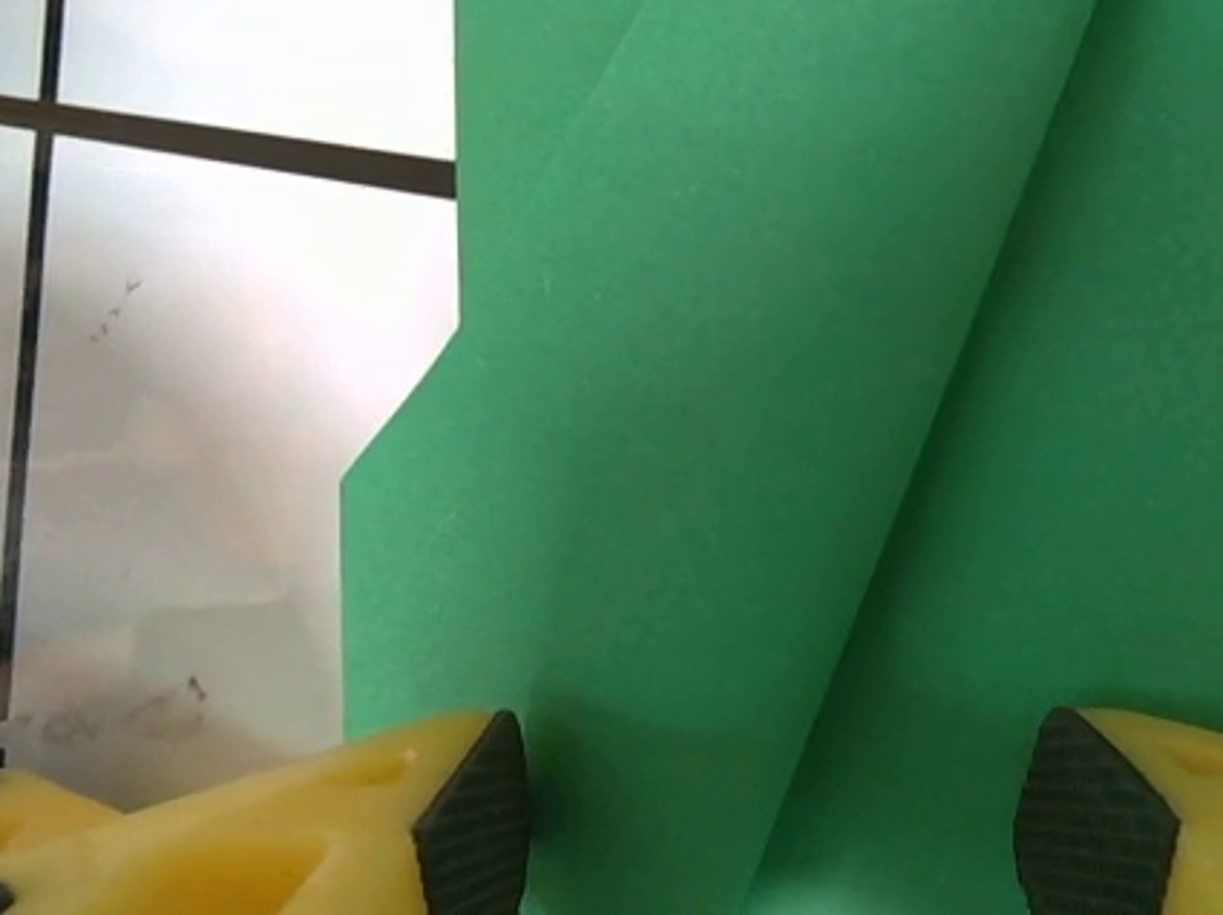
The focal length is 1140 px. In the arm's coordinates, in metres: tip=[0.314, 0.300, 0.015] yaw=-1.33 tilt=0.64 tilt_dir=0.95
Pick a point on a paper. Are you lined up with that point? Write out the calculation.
Paper: at (999, 306)
Going straight down, the gripper lands at: (792, 765)
Error right in the picture: about 0.018 m
Error up in the picture: about 0.038 m
Picture right, in the arm's axes = (cos(yaw), sin(yaw)) = (cos(-1.33), sin(-1.33)) = (0.238, -0.971)
Picture up, in the arm's axes = (-sin(yaw), cos(yaw)) = (0.971, 0.238)
Move = error right * picture right + error up * picture up = 0.018 * (0.238, -0.971) + 0.038 * (0.971, 0.238) = (0.041, -0.008) m
Target = tip + move = (0.314, 0.300) + (0.041, -0.008) = (0.355, 0.292) m
Length of the move = sqrt(0.041^2 + (-0.008)^2) = 0.042 m
Lined up (within 0.02 m)? 0.042 >= 0.02, so no
